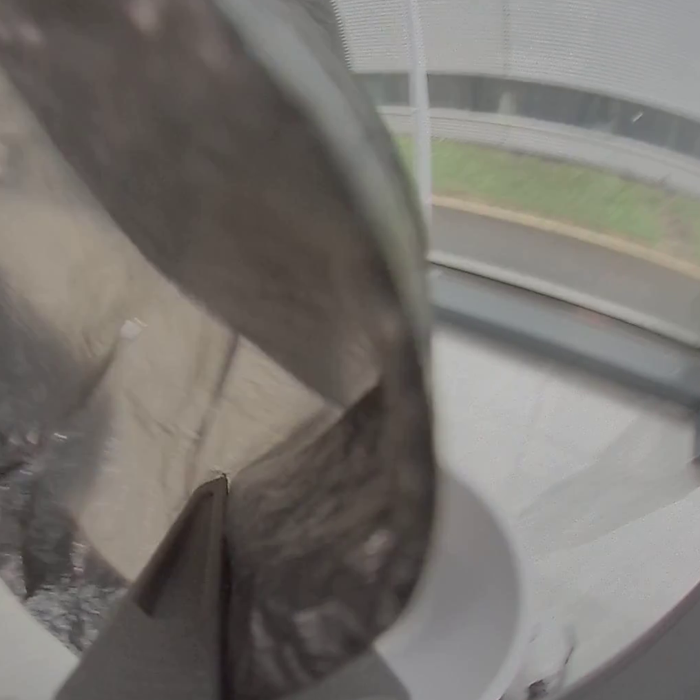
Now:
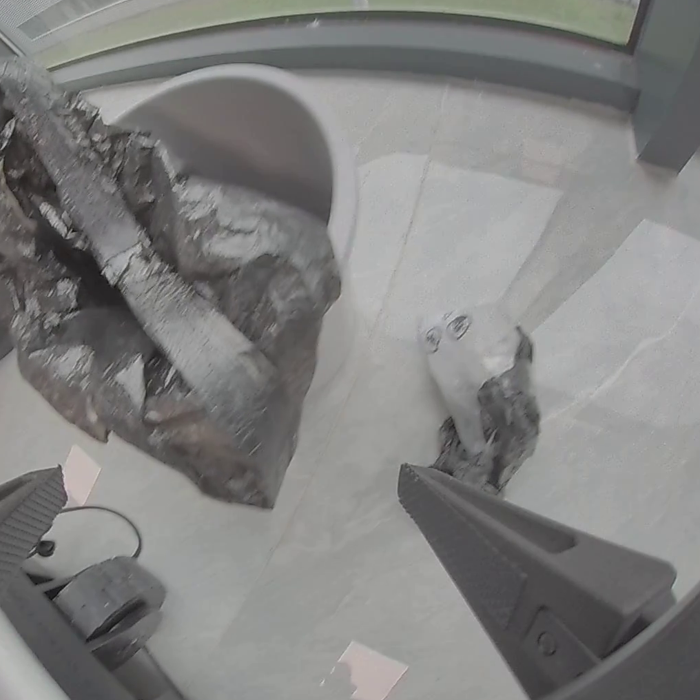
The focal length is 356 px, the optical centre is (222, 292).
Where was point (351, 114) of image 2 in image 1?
[457, 386]
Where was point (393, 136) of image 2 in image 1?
[493, 424]
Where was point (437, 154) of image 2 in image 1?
[529, 452]
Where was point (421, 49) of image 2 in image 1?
[534, 338]
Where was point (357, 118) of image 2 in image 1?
[462, 393]
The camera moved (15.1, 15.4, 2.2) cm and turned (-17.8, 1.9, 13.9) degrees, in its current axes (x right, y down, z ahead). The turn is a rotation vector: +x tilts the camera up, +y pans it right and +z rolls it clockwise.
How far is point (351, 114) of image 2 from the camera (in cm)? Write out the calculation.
In image 1: (457, 386)
Lens distortion: too large to triangulate
Depth by eye ≈ 44.0 cm
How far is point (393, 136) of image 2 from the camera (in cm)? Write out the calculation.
In image 1: (493, 424)
Lens distortion: too large to triangulate
Depth by eye ≈ 39.9 cm
